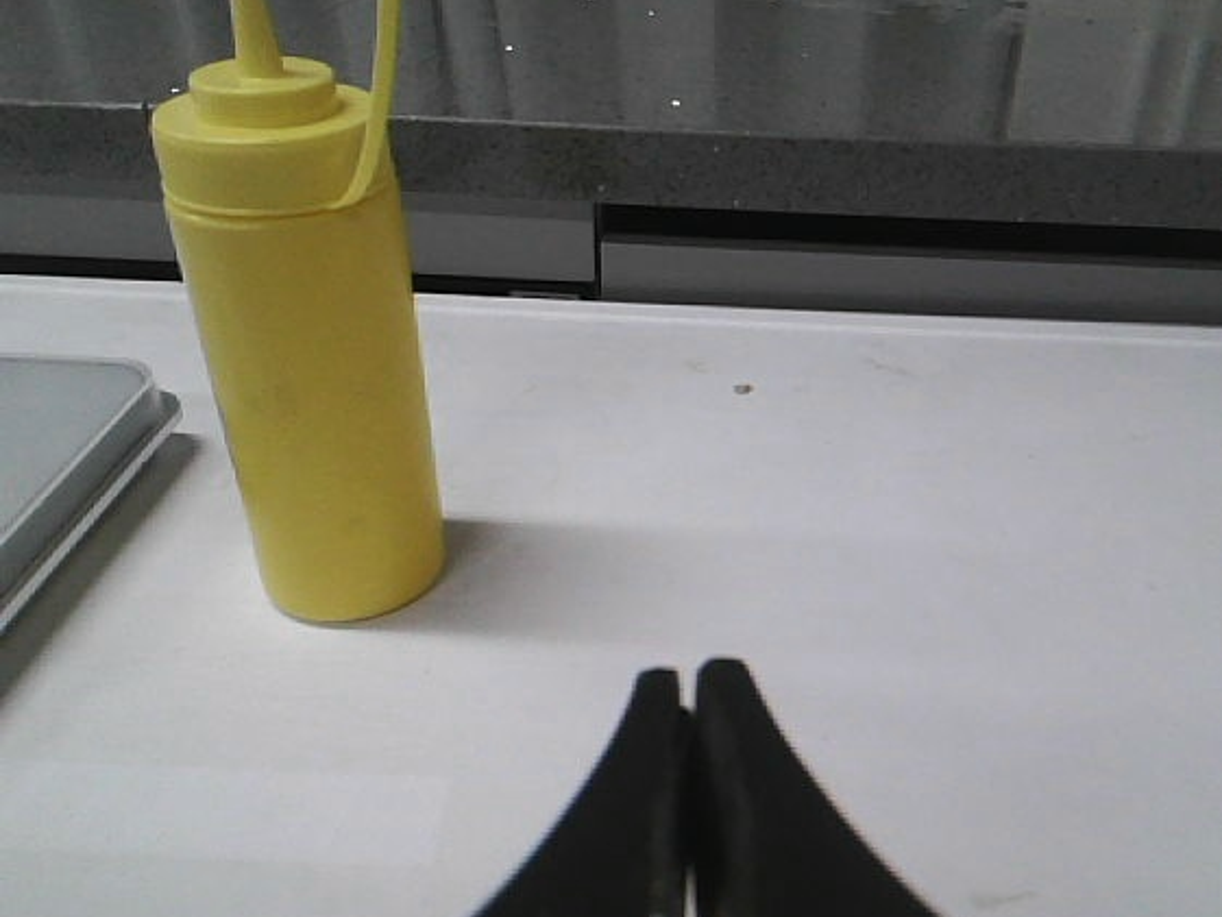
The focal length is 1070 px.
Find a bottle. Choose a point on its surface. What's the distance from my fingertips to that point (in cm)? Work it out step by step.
Where the fingertips would meet: pixel (717, 748), depth ≈ 11.7 cm
Bottle: pixel (284, 197), depth ≈ 28.1 cm
Forward = object depth − fingertip depth = 28.1 − 11.7 = 16.4 cm
Right of the fingertips ≈ -10.9 cm
Down from the fingertips ≈ -9.9 cm
Straight-line distance = √(forward² + right² + down²) = √(16.4² + (-10.9)² + (-9.9)²) = 22.0 cm
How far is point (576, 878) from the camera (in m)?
0.074
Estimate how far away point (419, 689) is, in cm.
33.6
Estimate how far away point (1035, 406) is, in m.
0.498
